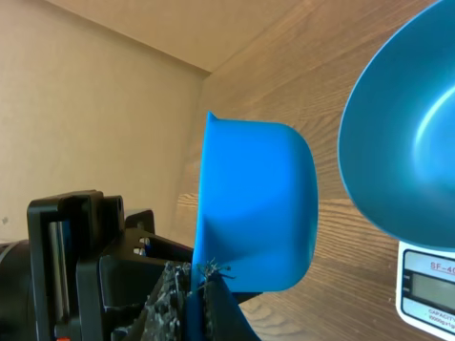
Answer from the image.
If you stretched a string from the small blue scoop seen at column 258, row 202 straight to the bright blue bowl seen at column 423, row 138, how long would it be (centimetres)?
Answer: About 22.8 centimetres.
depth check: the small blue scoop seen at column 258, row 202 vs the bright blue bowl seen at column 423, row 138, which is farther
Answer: The bright blue bowl.
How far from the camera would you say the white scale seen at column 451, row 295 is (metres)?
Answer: About 0.235 metres.
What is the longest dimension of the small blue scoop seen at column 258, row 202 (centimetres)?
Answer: About 6.9 centimetres.
